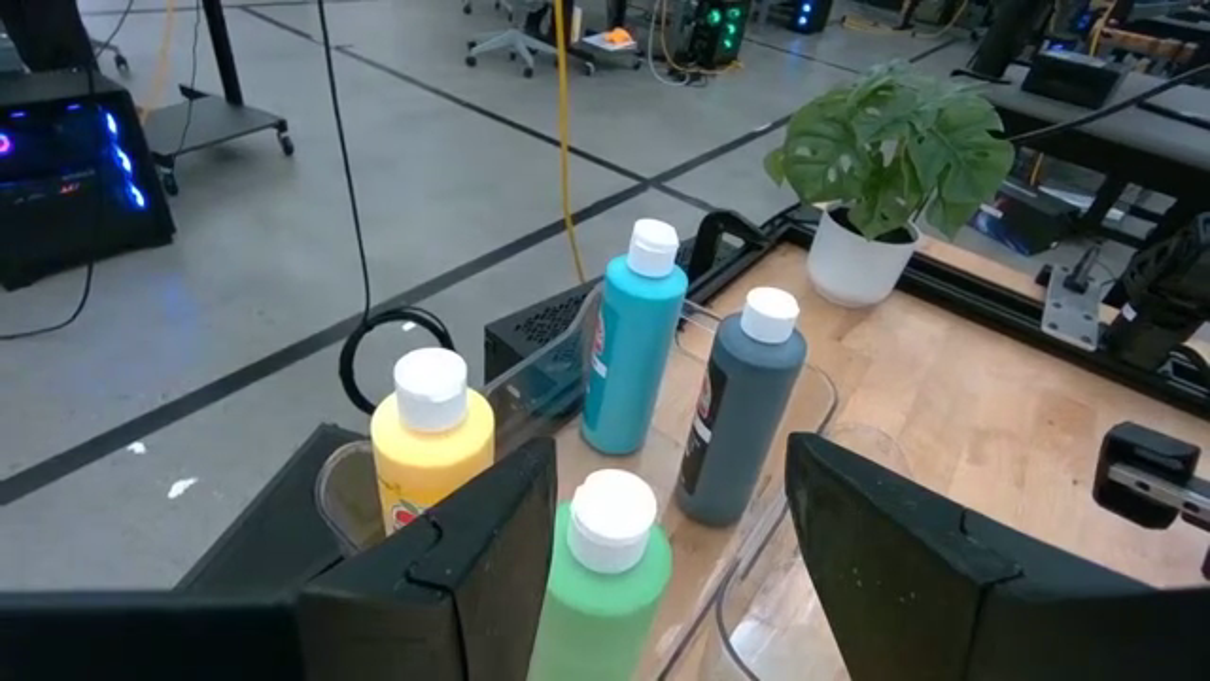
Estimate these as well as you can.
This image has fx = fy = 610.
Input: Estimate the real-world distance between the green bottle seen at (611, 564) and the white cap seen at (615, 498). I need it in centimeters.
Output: ~2 cm
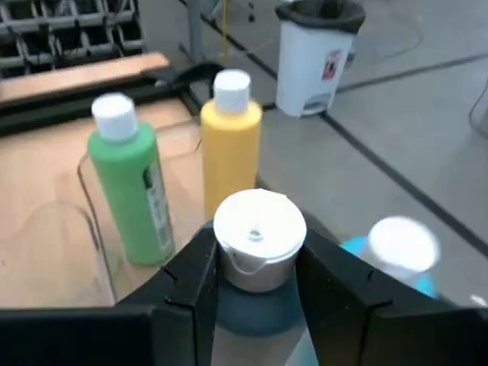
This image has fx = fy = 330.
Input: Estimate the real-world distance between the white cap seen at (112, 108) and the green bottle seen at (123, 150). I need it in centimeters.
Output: ~3 cm
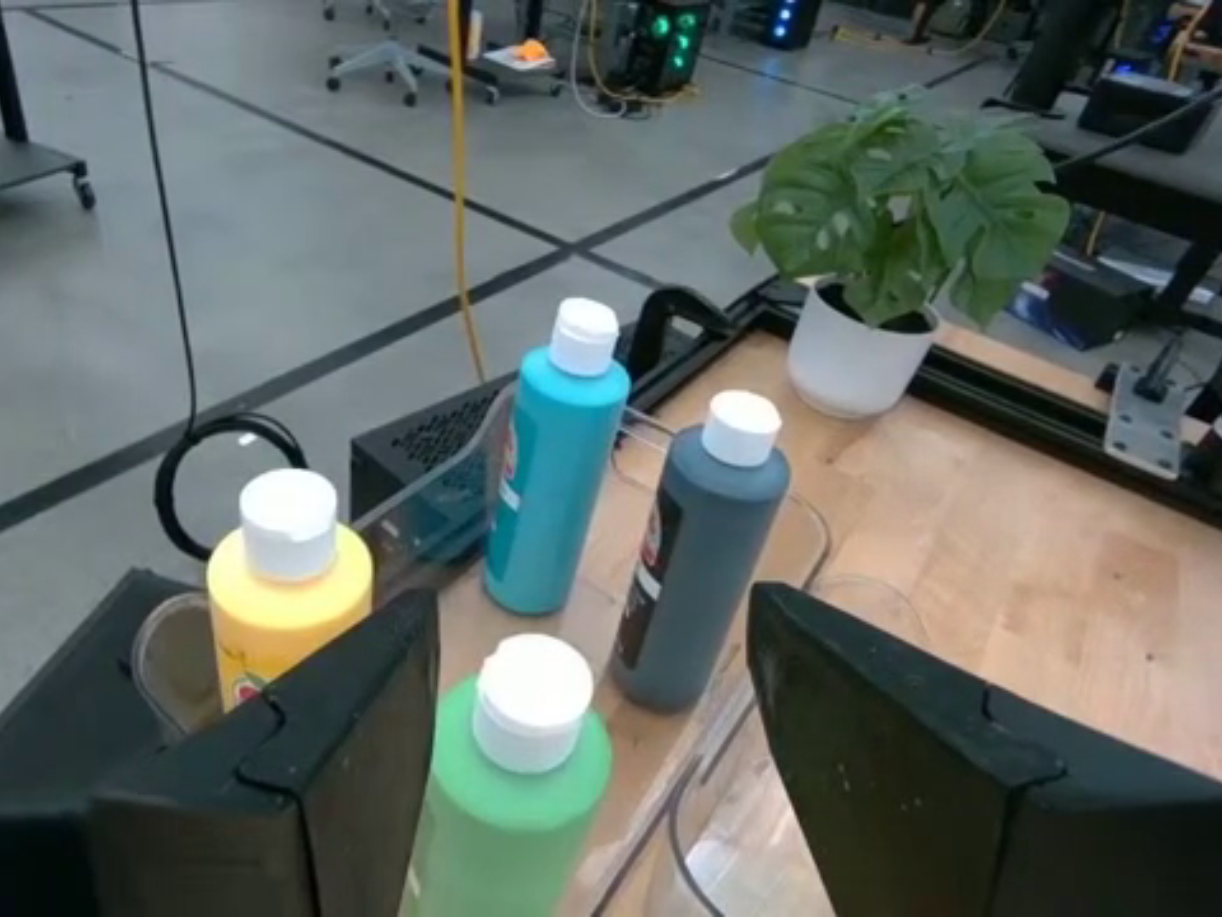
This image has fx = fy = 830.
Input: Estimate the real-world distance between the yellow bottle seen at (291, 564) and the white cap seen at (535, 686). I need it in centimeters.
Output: ~8 cm
